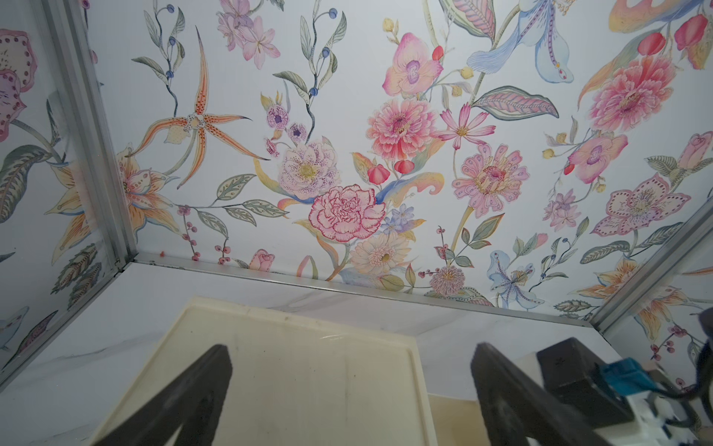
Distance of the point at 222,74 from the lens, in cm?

39.8 cm

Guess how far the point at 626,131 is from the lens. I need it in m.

0.470 m

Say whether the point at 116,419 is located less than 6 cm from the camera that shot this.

no

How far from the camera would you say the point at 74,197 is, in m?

0.418 m

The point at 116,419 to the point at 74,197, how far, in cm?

46.0 cm

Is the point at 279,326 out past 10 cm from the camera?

yes

